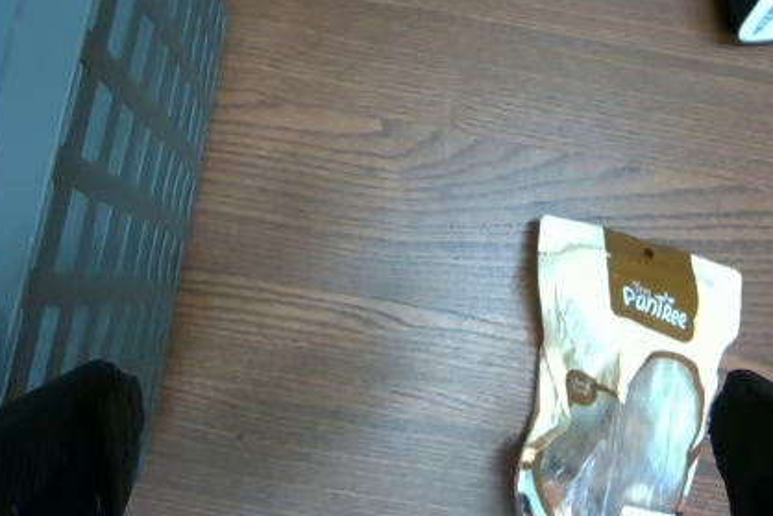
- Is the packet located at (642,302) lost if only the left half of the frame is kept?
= yes
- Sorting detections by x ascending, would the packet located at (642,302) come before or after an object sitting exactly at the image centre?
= after
